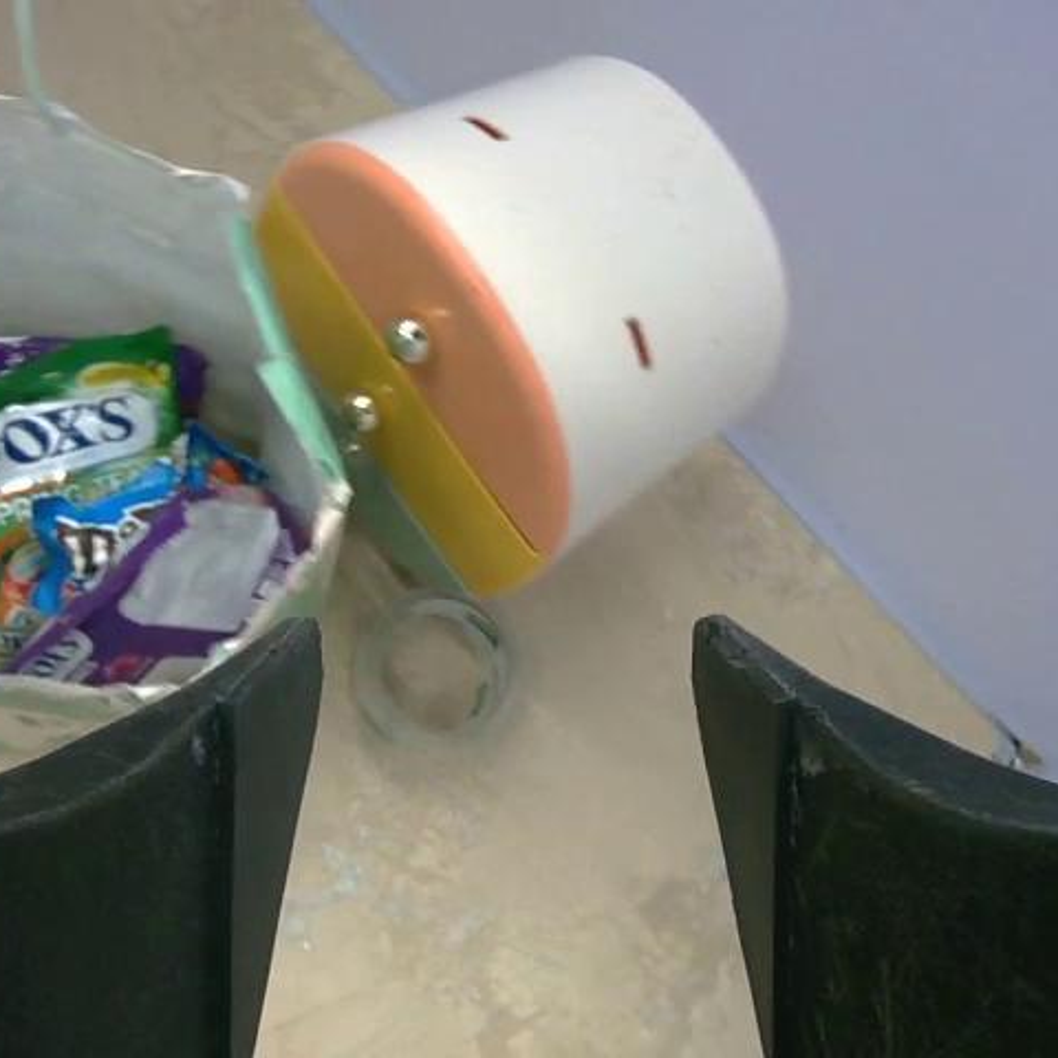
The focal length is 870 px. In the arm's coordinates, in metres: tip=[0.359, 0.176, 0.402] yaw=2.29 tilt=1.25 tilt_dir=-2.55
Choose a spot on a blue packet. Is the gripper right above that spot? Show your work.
Blue packet: at (84, 538)
Going straight down, the gripper lands at: (267, 773)
Offset right in the picture ≈ -0.096 m
Offset up in the picture ≈ 0.082 m
Picture right, in the arm's axes = (cos(yaw), sin(yaw)) = (cos(2.29), sin(2.29)) = (-0.659, 0.752)
Picture up, in the arm's axes = (-sin(yaw), cos(yaw)) = (-0.752, -0.659)
Move = offset right × picture right + offset up × picture up = -0.096 × (-0.659, 0.752) + 0.082 × (-0.752, -0.659) = (0.002, -0.126) m
New position = tip + move = (0.359, 0.176) + (0.002, -0.126) = (0.361, 0.050) m
Length of the move = √(0.002² + (-0.126)²) = 0.126 m
Lined up (within 0.02 m)? 0.126 ≥ 0.02, so no
